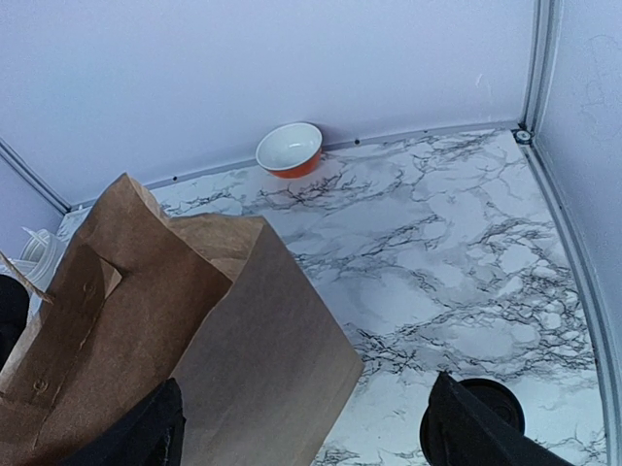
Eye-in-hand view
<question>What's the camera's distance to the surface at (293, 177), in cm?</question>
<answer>57.5 cm</answer>
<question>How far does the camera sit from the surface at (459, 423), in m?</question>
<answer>0.072 m</answer>
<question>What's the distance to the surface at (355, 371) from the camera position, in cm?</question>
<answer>34.1 cm</answer>
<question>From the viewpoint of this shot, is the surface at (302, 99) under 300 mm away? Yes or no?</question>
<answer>no</answer>
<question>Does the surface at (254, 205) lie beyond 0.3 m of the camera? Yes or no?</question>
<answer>yes</answer>
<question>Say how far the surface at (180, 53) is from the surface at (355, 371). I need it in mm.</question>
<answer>539 mm</answer>
